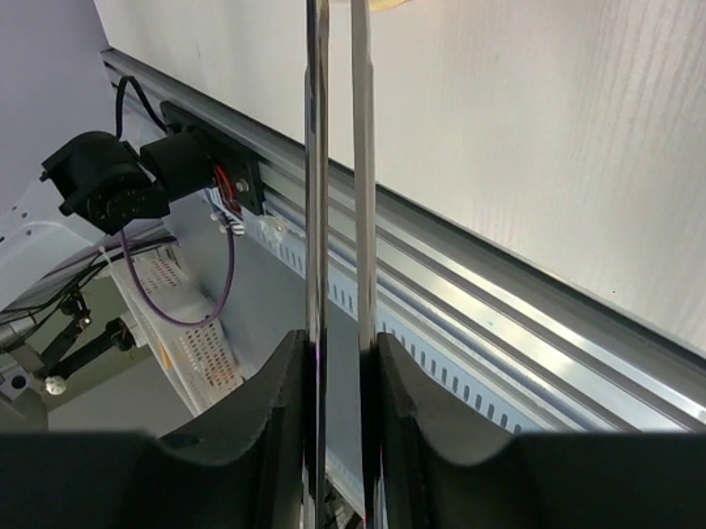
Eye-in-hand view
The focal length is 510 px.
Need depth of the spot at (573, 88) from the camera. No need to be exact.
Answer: About 21 centimetres.
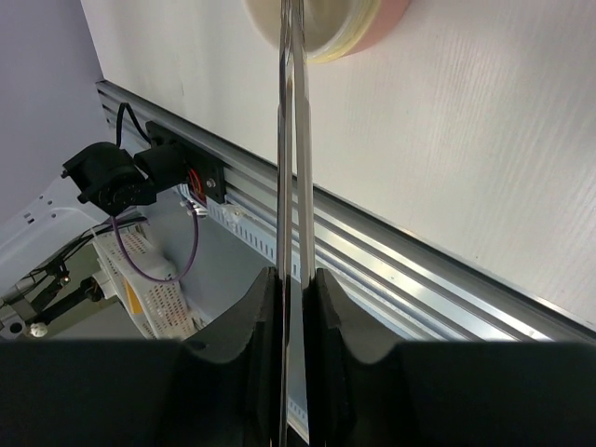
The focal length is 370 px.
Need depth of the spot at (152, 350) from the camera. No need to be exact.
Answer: About 3 centimetres.
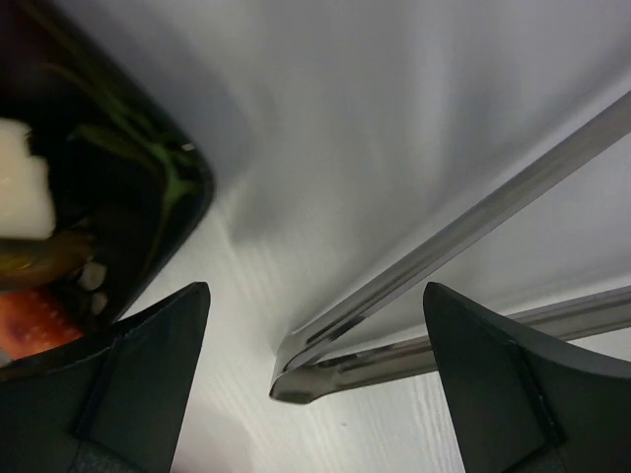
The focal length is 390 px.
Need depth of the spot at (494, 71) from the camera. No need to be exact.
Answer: About 13 centimetres.
